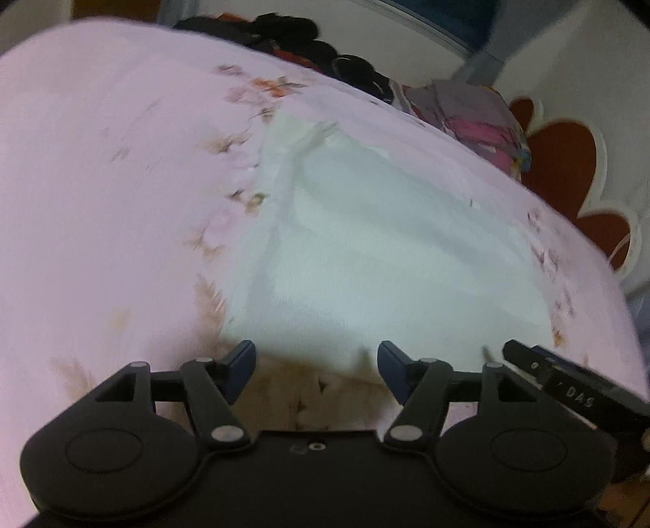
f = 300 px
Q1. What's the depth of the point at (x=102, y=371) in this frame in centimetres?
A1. 12.6

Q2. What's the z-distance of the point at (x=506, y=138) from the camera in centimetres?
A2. 118.2

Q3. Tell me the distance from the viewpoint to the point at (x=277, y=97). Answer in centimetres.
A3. 33.0

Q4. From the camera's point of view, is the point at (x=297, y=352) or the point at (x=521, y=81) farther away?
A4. point at (x=521, y=81)

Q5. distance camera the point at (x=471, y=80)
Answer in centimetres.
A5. 145.9

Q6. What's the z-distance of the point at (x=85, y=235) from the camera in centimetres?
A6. 15.8

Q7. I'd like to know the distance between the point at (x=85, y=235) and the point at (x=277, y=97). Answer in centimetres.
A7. 28.1

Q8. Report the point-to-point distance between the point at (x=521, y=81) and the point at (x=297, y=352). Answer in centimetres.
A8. 230.0

